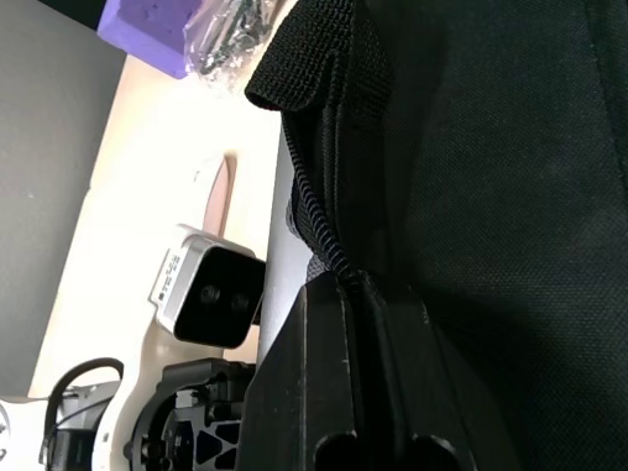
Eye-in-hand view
In this photo, of the point at (350, 291) and the point at (411, 210), the one closer to the camera is the point at (350, 291).
The z-distance from the camera to the point at (456, 233) is 10cm.
The estimated distance from the zipper @ (322, 251) to the point at (77, 294) is 51cm.
A straight line from the point at (456, 233) to the point at (450, 184) would be 1cm long.
The segment joining the point at (335, 226) and the point at (411, 210) has a length of 2cm.
As the crow flies, the point at (350, 291) to the point at (331, 129) is 4cm.
